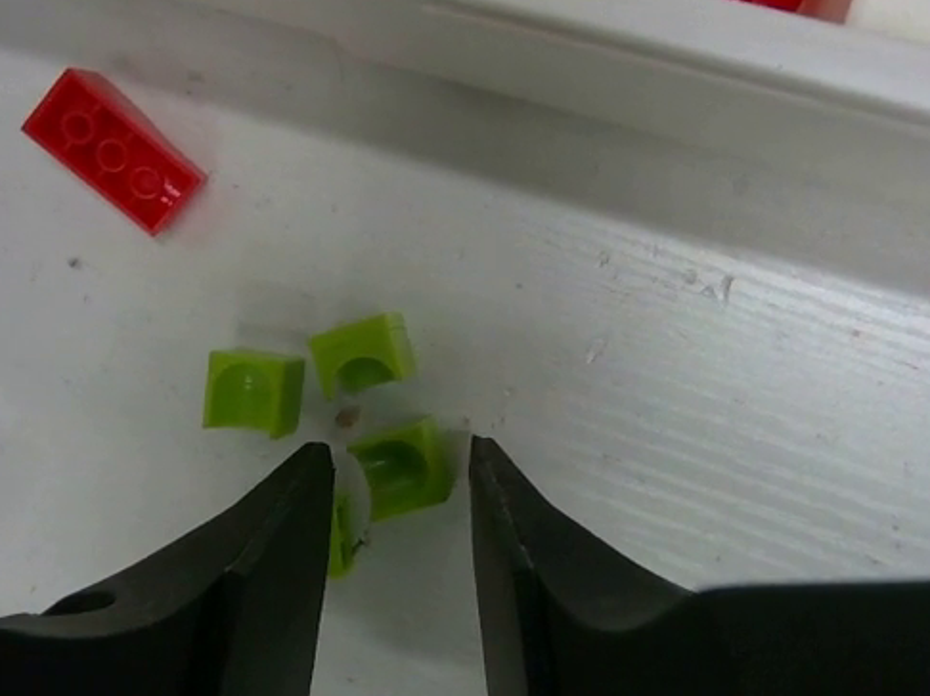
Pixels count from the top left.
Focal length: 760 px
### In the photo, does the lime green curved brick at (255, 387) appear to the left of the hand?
Yes

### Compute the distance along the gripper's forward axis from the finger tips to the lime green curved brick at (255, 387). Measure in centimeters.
I'd say 1.1 cm.

